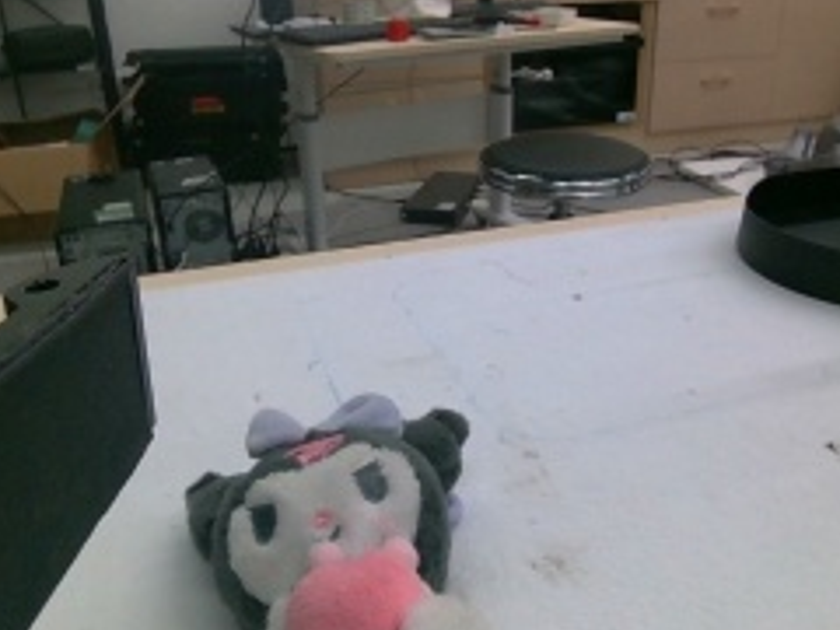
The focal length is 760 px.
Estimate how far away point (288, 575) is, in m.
0.178
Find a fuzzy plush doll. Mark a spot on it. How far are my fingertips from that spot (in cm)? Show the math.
Where the fingertips would meet: pixel (499, 294), depth: about 11.4 cm
Fuzzy plush doll: pixel (316, 530), depth: about 18.3 cm
Ahead = object depth - fingertip depth = 18.3 - 11.4 = 6.9 cm
Right of the fingertips: about -3.8 cm
Down from the fingertips: about 6.2 cm
Total distance = sqrt(ahead^2 + right^2 + down^2) = sqrt(6.9^2 + (-3.8)^2 + 6.2^2) = 10.0 cm
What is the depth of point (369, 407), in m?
0.233
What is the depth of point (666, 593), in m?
0.224
